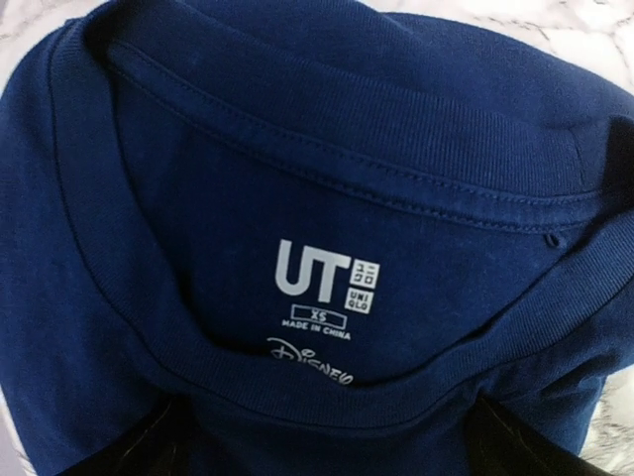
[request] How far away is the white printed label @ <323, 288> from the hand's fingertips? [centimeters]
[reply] 4.7 centimeters.
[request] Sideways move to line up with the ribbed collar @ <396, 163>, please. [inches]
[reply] Right: 0.6 inches.
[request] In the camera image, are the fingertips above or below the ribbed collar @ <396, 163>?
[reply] Below.
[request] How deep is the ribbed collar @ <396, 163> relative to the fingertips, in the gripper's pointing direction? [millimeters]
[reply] 8 millimeters.
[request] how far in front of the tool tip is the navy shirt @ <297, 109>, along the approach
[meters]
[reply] 0.013 meters.
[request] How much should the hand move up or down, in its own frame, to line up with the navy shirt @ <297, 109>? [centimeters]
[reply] Up: 8.5 centimeters.
